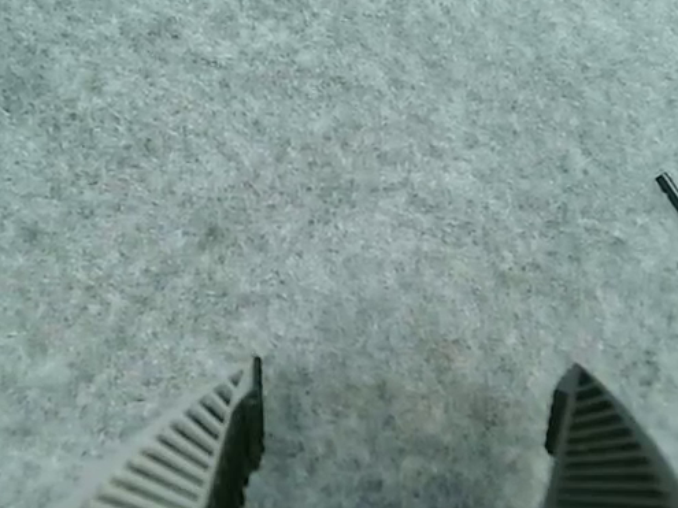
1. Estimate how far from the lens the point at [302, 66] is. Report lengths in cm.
21.5 cm
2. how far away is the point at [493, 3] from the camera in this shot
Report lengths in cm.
27.0 cm
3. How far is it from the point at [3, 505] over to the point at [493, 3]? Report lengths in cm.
25.5 cm
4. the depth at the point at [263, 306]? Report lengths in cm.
17.5 cm
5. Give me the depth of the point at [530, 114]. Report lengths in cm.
25.2 cm
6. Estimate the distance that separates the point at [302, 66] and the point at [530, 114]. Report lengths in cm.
9.7 cm
